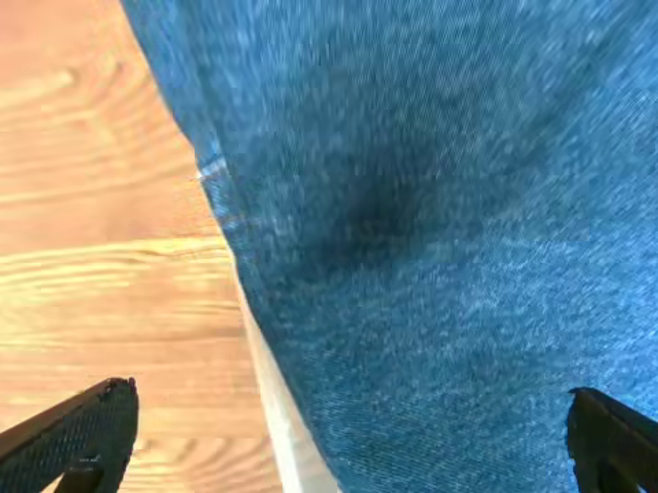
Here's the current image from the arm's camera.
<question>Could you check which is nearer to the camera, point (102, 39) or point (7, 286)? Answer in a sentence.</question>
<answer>Of point (102, 39) and point (7, 286), the camera is closer to point (102, 39).</answer>
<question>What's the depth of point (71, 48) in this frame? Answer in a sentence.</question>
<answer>Point (71, 48) has a depth from the camera of 30.6 centimeters.</answer>
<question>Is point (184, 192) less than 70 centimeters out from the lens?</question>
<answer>Yes.</answer>
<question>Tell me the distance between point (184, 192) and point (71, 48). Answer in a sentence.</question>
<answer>The straight-line distance between point (184, 192) and point (71, 48) is 12.1 centimeters.</answer>
